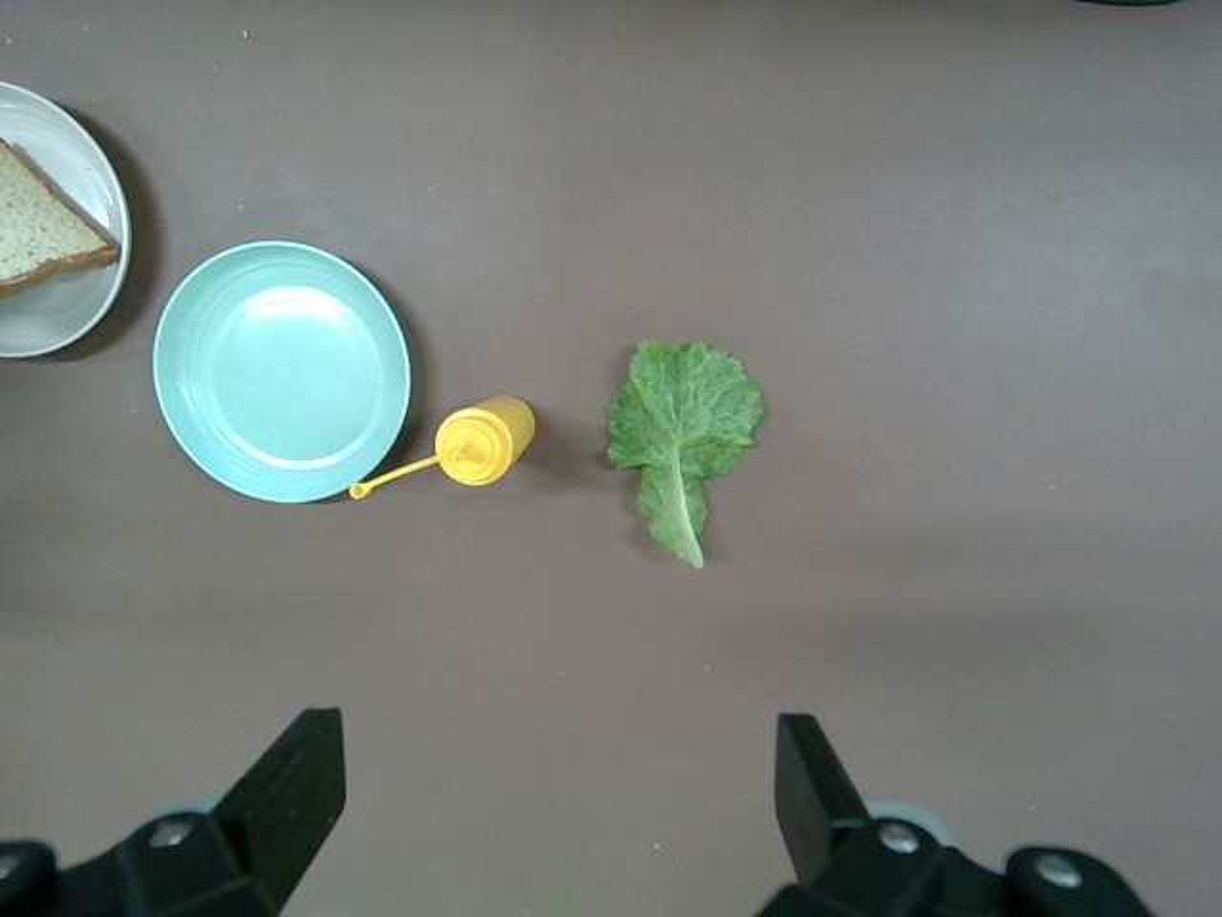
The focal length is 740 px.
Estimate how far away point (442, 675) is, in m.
0.622
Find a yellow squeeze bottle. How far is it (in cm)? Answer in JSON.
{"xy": [482, 438], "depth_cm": 43.7}
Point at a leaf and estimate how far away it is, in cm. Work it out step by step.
Position in the image: (684, 415)
Opposite edges: (643, 516), (713, 349)
Size in pixels = √((713 - 643)² + (516 - 349)²) = 181 px
Actual size ≈ 14.0 cm
Depth = focal length × actual size / size in pixels = 740 × 14.0 / 181 = 57.2 cm
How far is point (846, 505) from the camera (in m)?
0.592
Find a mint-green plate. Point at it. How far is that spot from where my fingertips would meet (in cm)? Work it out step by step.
Where the fingertips would meet: at (567, 731), depth ≈ 16.4 cm
Mint-green plate: at (281, 367), depth ≈ 58.0 cm
Ahead = object depth - fingertip depth = 58.0 - 16.4 = 41.6 cm
Right of the fingertips ≈ -25.3 cm
Down from the fingertips ≈ -13.4 cm
Straight-line distance = √(ahead² + right² + down²) = √(41.6² + (-25.3)² + (-13.4)²) = 50.5 cm
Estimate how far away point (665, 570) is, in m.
0.604
